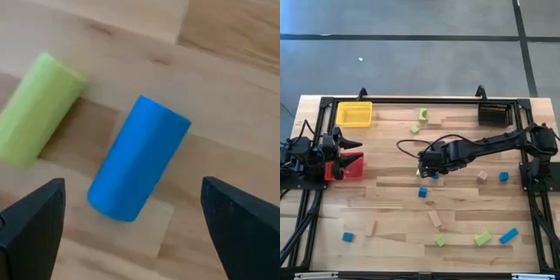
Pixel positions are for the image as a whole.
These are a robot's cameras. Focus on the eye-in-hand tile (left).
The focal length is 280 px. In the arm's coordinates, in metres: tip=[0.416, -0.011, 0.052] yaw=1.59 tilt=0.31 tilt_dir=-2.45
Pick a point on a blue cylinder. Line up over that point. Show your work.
Blue cylinder: pixel (137, 157)
Where the gripper would land: (144, 168)
Gap right in the image ~ -0.003 m
Gap up in the image ~ 0.006 m
Image right, in the arm's axes = (cos(yaw), sin(yaw)) = (cos(1.59), sin(1.59)) = (-0.019, 1.000)
Image up, in the arm's axes = (-sin(yaw), cos(yaw)) = (-1.000, -0.019)
Move = gap right * image right + gap up * image up = -0.003 * (-0.019, 1.000) + 0.006 * (-1.000, -0.019) = (-0.006, -0.003) m
Target = tip + move = (0.416, -0.011) + (-0.006, -0.003) = (0.410, -0.014) m
Length of the move = sqrt((-0.006)**2 + (-0.003)**2) = 0.007 m
Already lined up (within 0.02 m)? 0.007 < 0.02, so yes
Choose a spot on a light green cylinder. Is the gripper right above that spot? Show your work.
Light green cylinder: pixel (34, 109)
Where the gripper would land: (144, 168)
Gap right in the image ~ -0.057 m
Gap up in the image ~ 0.029 m
Image right, in the arm's axes = (cos(yaw), sin(yaw)) = (cos(1.59), sin(1.59)) = (-0.019, 1.000)
Image up, in the arm's axes = (-sin(yaw), cos(yaw)) = (-1.000, -0.019)
Move = gap right * image right + gap up * image up = -0.057 * (-0.019, 1.000) + 0.029 * (-1.000, -0.019) = (-0.028, -0.058) m
Target = tip + move = (0.416, -0.011) + (-0.028, -0.058) = (0.388, -0.069) m
Length of the move = sqrt((-0.028)**2 + (-0.058)**2) = 0.064 m
Lined up (within 0.02 m)? 0.064 >= 0.02, so no
